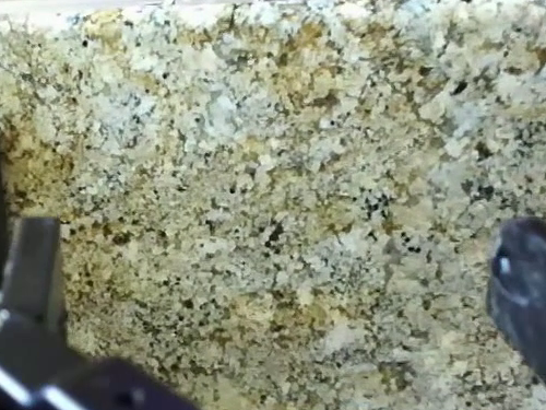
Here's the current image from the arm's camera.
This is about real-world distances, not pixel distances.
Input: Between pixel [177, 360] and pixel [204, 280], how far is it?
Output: 3.2 inches
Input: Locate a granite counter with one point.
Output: [301, 138]
